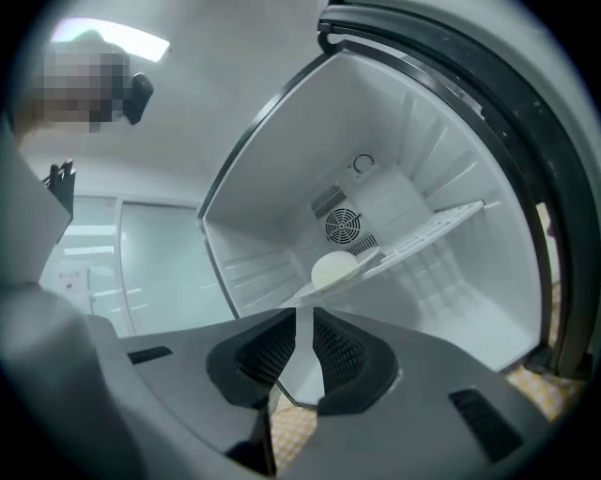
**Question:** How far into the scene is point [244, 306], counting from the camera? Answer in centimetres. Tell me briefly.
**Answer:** Looks like 23.5 centimetres.

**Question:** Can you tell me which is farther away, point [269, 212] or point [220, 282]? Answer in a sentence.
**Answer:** It would be point [269, 212].

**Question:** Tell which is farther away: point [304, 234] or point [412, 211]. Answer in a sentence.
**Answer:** That would be point [304, 234].

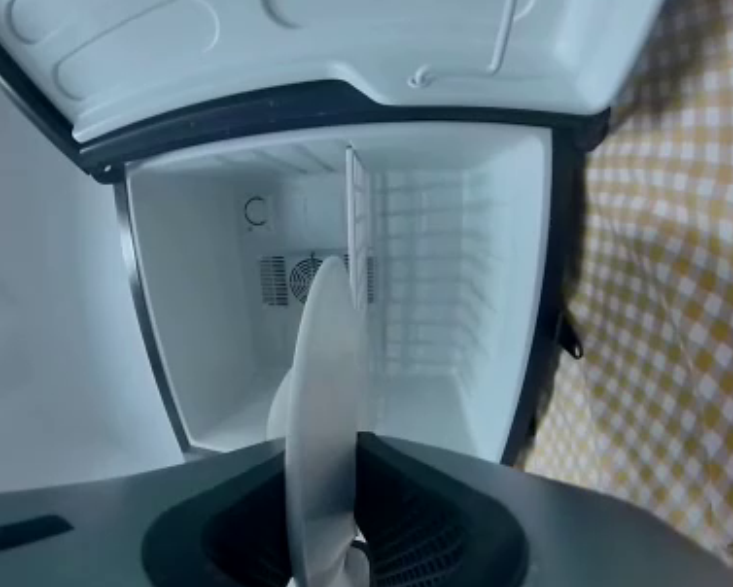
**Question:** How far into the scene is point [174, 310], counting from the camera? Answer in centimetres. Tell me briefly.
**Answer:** Looks like 32.7 centimetres.

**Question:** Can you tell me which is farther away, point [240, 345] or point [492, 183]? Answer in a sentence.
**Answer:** It would be point [240, 345].

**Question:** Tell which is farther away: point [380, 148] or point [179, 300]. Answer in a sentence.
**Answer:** That would be point [179, 300].

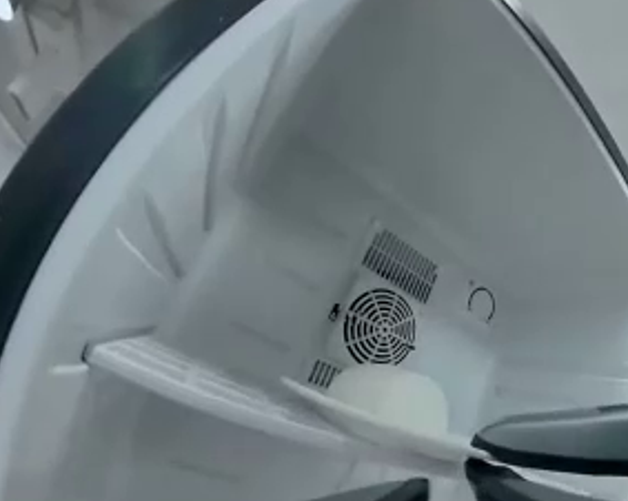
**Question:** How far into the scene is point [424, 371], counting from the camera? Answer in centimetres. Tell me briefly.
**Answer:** Looks like 33.0 centimetres.

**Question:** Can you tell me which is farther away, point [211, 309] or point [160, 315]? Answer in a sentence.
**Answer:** It would be point [211, 309].

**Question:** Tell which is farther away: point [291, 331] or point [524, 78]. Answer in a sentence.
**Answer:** That would be point [291, 331].

